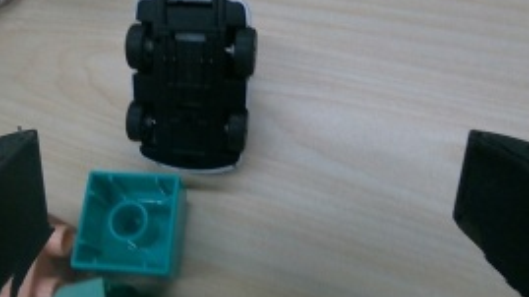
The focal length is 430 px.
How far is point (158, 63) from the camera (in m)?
0.145
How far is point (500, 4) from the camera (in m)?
0.188
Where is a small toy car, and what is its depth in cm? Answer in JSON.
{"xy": [189, 77], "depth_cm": 14.6}
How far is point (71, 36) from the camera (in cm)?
20.4
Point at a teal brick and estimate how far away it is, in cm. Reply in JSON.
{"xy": [130, 225], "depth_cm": 14.6}
